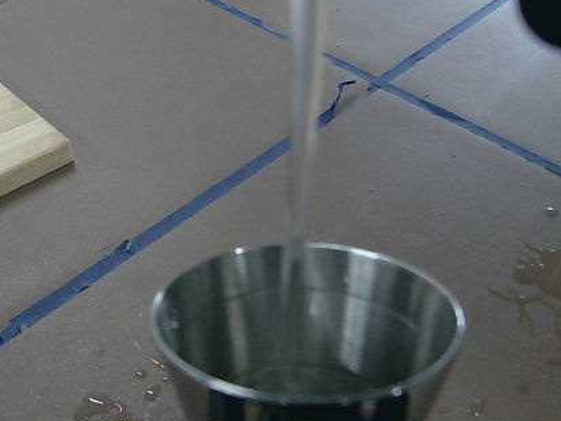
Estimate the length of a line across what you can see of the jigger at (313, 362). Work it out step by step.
Actual span: about 6.6 cm
Endpoints: (168, 362), (450, 362)
Span in pixels = 450 - 168 = 282 px
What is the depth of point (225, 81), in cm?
50.4
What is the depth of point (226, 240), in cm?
37.3
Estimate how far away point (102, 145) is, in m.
0.434
